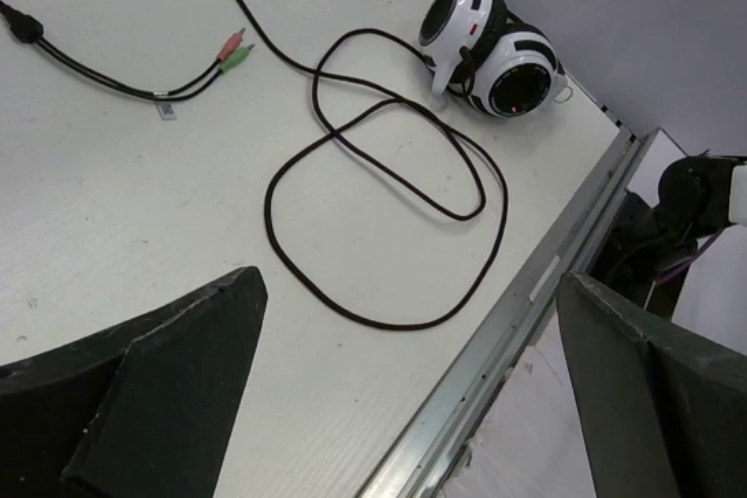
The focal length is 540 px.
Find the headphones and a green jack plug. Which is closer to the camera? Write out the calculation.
Headphones: at (506, 66), depth ≈ 51.2 cm
Green jack plug: at (241, 52), depth ≈ 44.3 cm
Depths: 44.3 < 51.2
Closer: green jack plug
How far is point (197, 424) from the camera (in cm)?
11.0
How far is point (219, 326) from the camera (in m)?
0.120
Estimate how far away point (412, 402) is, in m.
0.369
